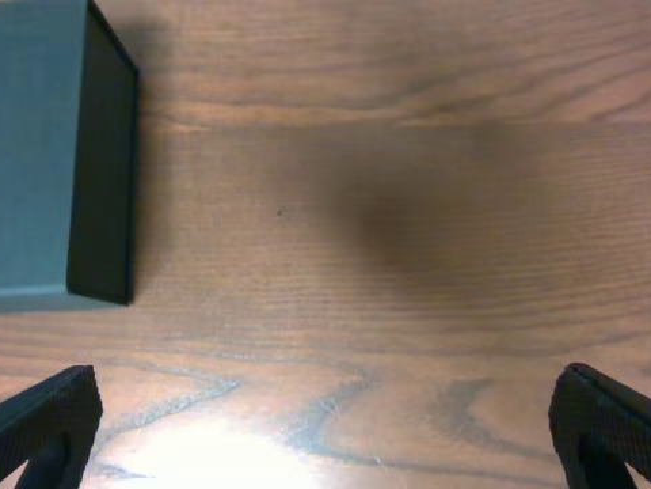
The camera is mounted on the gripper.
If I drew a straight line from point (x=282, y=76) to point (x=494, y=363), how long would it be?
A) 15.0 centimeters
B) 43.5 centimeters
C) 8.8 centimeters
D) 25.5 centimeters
D
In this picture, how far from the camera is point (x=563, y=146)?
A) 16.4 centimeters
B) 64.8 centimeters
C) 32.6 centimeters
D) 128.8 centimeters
C
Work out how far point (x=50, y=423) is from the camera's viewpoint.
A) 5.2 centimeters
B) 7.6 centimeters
B
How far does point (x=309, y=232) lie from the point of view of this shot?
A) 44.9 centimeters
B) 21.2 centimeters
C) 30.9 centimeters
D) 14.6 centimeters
C
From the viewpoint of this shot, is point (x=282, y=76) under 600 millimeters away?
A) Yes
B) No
A
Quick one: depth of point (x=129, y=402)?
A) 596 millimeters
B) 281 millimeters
B
